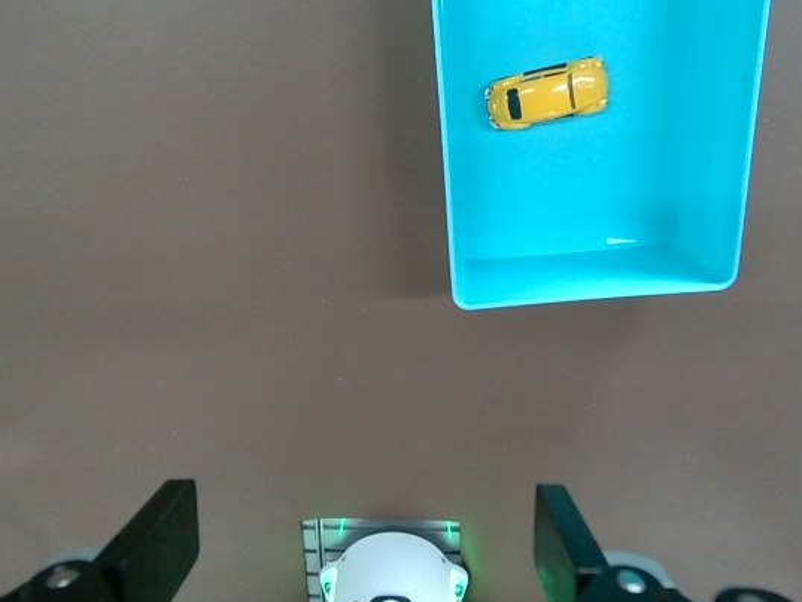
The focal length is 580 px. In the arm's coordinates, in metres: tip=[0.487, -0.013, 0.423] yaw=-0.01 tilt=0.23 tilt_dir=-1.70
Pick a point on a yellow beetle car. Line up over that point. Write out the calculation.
Yellow beetle car: pixel (526, 99)
Spot straight below the gripper: (404, 202)
Offset right in the image ≈ 0.108 m
Offset up in the image ≈ 0.097 m
Image right, in the arm's axes = (cos(yaw), sin(yaw)) = (cos(-0.01), sin(-0.01)) = (1.000, -0.010)
Image up, in the arm's axes = (-sin(yaw), cos(yaw)) = (0.010, 1.000)
Move = offset right * image right + offset up * image up = 0.108 * (1.000, -0.010) + 0.097 * (0.010, 1.000) = (0.109, 0.096) m
New position = tip + move = (0.487, -0.013) + (0.109, 0.096) = (0.596, 0.083) m
Length of the move = sqrt(0.109^2 + 0.096^2) = 0.145 m
Already lined up (within 0.02 m)? 0.145 >= 0.02, so no
